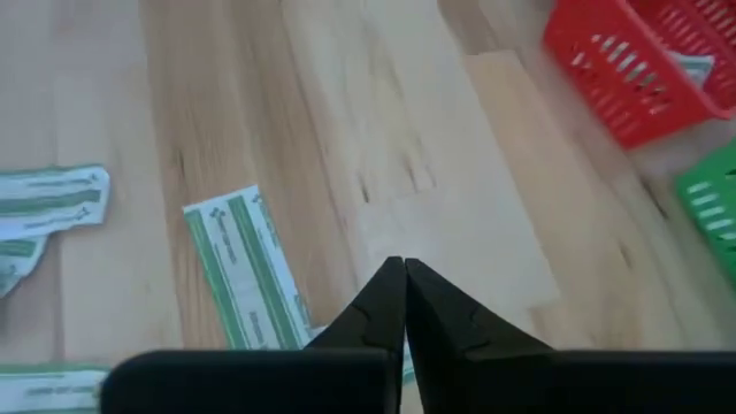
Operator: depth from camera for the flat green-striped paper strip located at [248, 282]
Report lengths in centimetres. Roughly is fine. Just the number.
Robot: 17
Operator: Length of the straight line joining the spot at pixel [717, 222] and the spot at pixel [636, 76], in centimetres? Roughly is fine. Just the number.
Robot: 9
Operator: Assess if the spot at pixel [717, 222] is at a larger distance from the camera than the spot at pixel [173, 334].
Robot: Yes.
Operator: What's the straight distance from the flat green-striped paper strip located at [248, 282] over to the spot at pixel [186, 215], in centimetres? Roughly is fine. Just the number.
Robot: 4
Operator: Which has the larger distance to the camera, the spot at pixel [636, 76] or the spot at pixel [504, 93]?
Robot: spot at pixel [504, 93]
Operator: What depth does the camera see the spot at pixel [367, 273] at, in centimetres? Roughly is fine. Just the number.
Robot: 17
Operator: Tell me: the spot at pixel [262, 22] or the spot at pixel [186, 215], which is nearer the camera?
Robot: spot at pixel [186, 215]
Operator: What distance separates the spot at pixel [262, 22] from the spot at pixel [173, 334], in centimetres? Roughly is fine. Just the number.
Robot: 17
